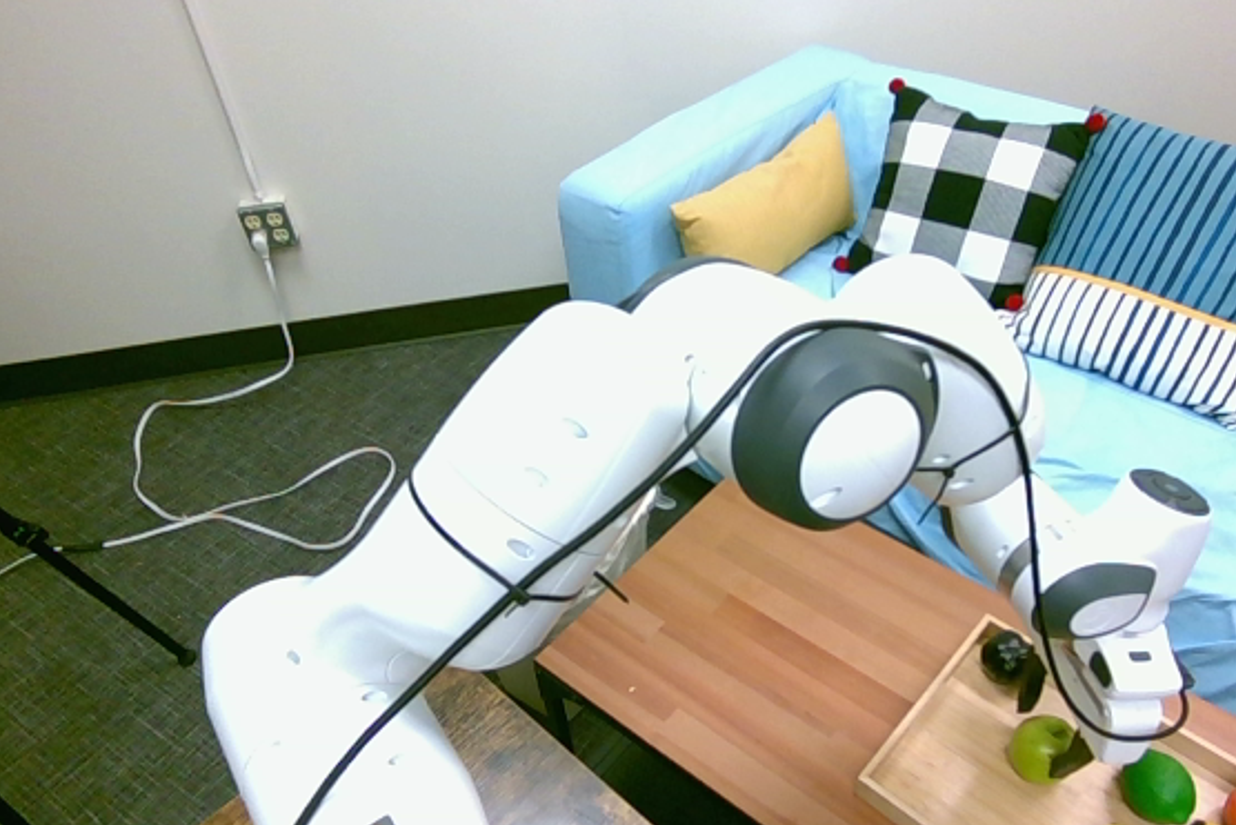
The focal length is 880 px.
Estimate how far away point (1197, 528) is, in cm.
71.0
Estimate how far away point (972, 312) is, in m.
0.488
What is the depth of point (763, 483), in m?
0.426
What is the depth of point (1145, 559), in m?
0.712
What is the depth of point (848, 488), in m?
0.422
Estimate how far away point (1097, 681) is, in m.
0.781
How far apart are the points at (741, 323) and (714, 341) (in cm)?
1.7
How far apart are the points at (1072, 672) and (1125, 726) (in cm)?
8.8
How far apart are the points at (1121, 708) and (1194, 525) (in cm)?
17.4
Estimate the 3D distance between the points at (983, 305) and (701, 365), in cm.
16.9
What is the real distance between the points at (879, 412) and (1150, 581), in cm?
42.6
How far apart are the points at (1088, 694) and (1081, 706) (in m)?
0.017
